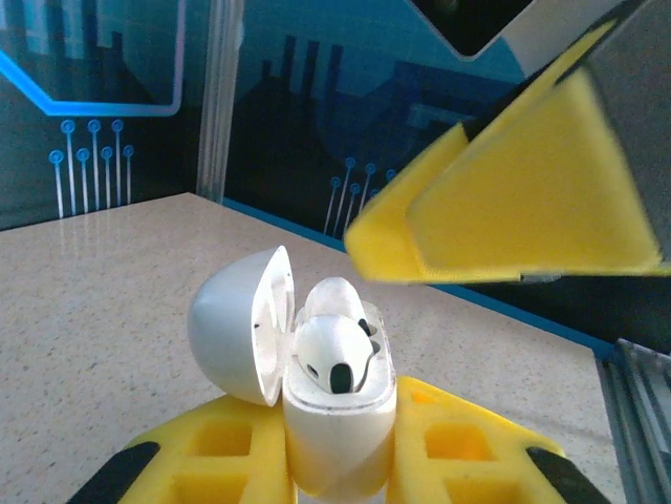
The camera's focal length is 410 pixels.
<question>what depth is pixel (304, 210) at</question>
<answer>0.740 metres</answer>
<question>Pixel (268, 205) vs the white charging case at (338, 425), which is nearer the lens?</question>
<answer>the white charging case at (338, 425)</answer>
<question>Which object lies further away from the lens, the white earbud at (333, 357) or pixel (144, 407)?</question>
<answer>pixel (144, 407)</answer>
<question>Check which of pixel (51, 274) and pixel (318, 408) is farther from the camera.</question>
<answer>pixel (51, 274)</answer>
<question>Is pixel (402, 457) less than 0.044 metres from the camera? Answer yes or no.</question>
<answer>no</answer>
